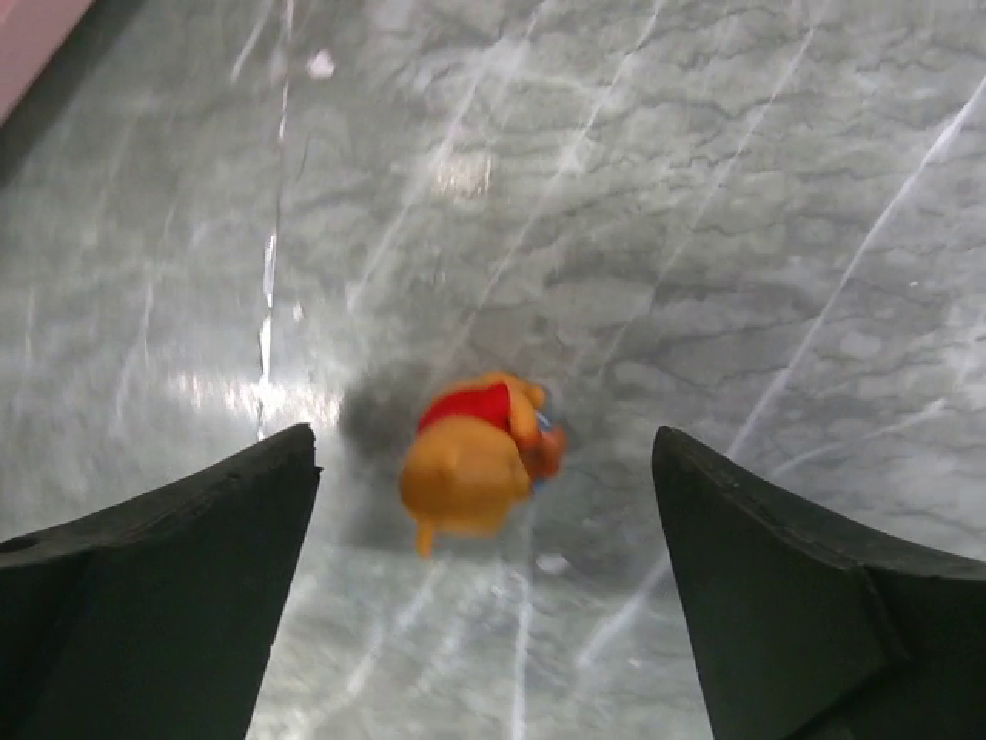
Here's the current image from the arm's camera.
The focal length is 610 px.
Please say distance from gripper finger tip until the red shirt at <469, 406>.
Roughly 17mm.

